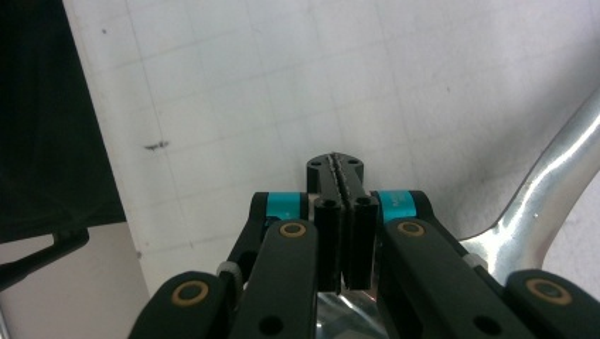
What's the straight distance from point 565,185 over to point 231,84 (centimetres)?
around 11.8 cm

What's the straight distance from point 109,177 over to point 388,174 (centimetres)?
around 23.9 cm

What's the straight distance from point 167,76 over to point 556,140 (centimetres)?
around 14.2 cm

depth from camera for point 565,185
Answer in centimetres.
around 9.3 cm

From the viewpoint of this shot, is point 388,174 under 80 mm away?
no

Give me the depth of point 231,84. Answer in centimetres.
around 12.1 cm

